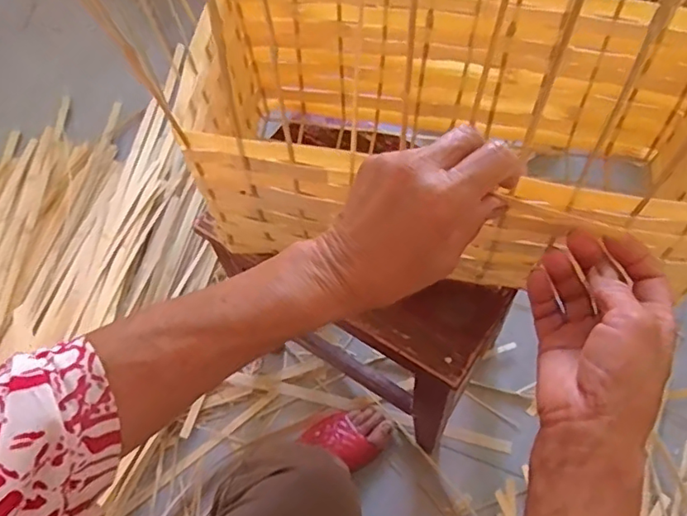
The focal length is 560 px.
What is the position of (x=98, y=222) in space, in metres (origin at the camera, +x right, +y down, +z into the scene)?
(-0.443, -0.063, 1.035)

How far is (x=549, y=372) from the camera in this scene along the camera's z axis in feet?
1.08

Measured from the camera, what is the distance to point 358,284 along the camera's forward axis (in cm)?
32.6

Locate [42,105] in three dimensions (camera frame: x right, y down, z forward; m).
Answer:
(-0.682, -0.344, 1.315)

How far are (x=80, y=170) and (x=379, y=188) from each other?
960mm

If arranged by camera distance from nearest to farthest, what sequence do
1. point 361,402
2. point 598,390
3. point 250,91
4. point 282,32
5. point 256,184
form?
1. point 598,390
2. point 256,184
3. point 282,32
4. point 250,91
5. point 361,402

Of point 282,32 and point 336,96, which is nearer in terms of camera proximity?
point 282,32

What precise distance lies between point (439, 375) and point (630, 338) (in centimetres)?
22.7

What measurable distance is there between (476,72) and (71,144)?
899 millimetres

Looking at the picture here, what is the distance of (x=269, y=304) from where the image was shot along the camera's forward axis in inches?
12.66

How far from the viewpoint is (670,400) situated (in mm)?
833

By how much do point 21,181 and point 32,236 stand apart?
5.90 inches

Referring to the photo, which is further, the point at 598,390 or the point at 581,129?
the point at 581,129

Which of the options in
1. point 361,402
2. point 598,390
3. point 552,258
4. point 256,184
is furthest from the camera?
point 361,402

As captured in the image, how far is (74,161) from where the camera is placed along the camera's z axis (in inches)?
44.06

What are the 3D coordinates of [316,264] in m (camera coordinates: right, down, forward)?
(-0.016, 0.004, 0.333)

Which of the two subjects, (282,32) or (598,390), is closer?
(598,390)

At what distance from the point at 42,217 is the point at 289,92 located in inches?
26.36

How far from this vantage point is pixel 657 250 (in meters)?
0.40

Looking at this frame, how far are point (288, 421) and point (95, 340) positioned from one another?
0.59 meters

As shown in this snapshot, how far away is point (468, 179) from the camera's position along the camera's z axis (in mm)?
305

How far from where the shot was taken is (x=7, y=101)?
1309 millimetres

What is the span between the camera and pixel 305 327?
12.77 inches
